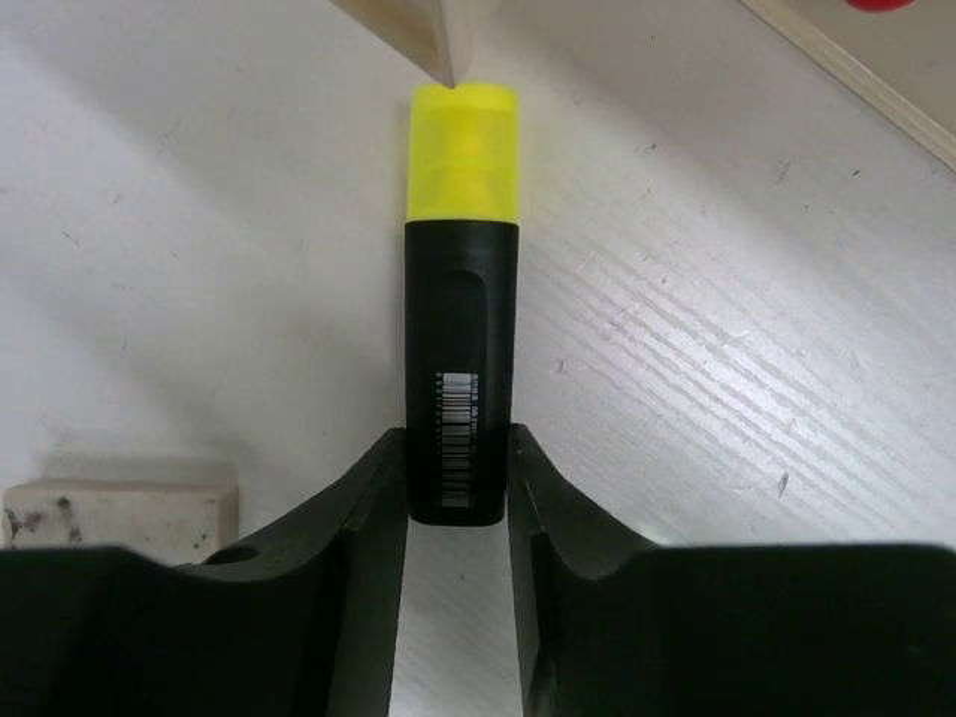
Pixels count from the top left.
(1) Does the white eraser fall inside the right half of the frame?
Solution: no
(2) If I pad the canvas so the white eraser ends up centred, which side needs the extra padding, right or left?
Solution: left
